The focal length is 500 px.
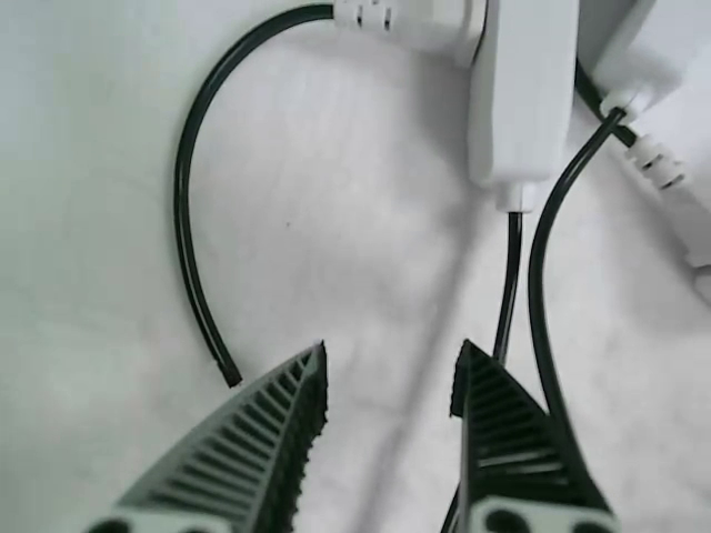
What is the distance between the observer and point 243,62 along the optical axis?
14.8cm

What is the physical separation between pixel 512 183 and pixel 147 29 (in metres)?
0.116

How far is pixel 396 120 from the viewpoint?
0.150 metres

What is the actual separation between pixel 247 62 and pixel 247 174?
3.3cm

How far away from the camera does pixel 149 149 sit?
15.5 centimetres

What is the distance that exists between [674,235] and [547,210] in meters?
0.044

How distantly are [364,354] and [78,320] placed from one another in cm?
9.1

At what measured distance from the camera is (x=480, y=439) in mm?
92

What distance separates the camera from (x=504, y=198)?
0.429ft

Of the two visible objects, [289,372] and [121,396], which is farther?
[121,396]

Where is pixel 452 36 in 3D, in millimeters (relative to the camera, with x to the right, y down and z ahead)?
(29, -61, 137)

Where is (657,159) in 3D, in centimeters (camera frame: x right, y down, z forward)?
(8.4, -2.8, 13.7)

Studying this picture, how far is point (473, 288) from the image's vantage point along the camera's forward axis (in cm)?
15.2

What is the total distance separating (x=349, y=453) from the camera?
0.516 ft

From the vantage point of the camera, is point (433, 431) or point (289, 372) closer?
point (289, 372)

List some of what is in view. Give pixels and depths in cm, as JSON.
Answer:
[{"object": "long white block", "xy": [522, 90], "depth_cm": 12.1}]

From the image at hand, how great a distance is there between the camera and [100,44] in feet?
0.502
